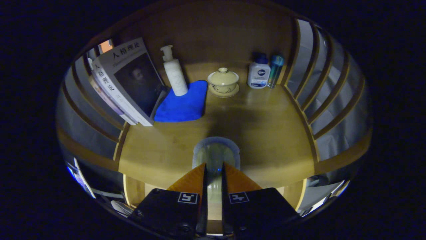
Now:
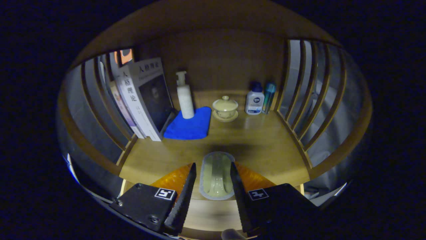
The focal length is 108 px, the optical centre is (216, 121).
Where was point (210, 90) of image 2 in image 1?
[204, 62]
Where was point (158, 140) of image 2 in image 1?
[149, 125]
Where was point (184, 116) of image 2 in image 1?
[176, 94]
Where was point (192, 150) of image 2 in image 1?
[186, 135]
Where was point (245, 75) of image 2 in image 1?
[247, 44]
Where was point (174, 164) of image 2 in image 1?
[167, 152]
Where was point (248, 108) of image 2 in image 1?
[251, 81]
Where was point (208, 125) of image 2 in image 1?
[203, 103]
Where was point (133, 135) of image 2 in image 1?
[125, 123]
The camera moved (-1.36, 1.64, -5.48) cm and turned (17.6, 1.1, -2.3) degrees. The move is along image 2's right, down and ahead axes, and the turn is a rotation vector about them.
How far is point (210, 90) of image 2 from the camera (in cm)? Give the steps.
Same point in image 1: (204, 62)
Lens distortion: too large to triangulate
Depth ≈ 36.7 cm
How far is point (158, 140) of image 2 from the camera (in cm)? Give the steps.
Same point in image 1: (149, 125)
Lens distortion: too large to triangulate
Depth ≈ 30.2 cm
